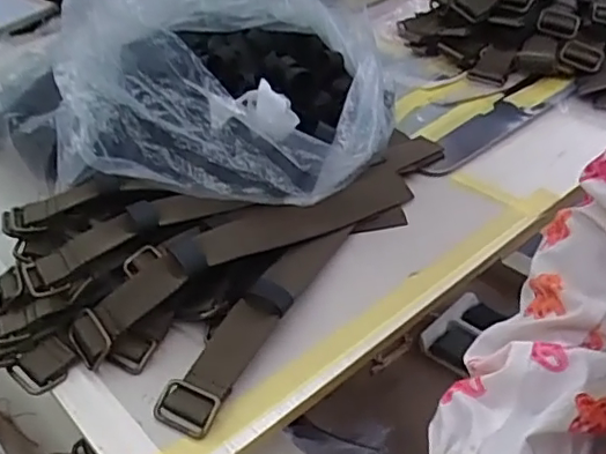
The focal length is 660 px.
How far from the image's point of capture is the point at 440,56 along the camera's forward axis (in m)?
0.789

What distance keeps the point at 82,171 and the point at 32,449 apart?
22.9cm

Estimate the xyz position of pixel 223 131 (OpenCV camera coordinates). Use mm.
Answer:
(-63, -76, 526)

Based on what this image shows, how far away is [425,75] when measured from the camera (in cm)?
78.2

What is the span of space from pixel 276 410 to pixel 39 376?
0.177m

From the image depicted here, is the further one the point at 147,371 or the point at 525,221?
the point at 525,221

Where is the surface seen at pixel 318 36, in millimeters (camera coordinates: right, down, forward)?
(16, -202, 703)

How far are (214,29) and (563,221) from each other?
1.508 feet

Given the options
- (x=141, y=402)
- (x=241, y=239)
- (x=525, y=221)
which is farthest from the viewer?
(x=525, y=221)

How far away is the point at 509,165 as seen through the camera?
64.6cm

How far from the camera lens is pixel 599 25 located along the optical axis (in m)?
0.759

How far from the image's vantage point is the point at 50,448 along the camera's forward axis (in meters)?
0.518

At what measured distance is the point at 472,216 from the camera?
606 mm

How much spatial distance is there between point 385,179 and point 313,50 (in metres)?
0.172

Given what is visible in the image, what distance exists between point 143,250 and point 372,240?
196 mm

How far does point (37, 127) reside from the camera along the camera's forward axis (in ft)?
2.062

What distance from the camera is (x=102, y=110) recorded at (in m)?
0.512

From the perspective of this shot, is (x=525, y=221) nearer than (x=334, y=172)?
No

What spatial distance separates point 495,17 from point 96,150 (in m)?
0.489

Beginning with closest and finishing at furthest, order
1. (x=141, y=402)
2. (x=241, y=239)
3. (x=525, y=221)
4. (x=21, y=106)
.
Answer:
(x=141, y=402) → (x=241, y=239) → (x=525, y=221) → (x=21, y=106)

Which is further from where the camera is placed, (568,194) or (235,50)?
(235,50)

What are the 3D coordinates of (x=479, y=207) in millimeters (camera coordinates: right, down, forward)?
(162, -18, 609)

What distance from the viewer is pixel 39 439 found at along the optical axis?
1.728ft
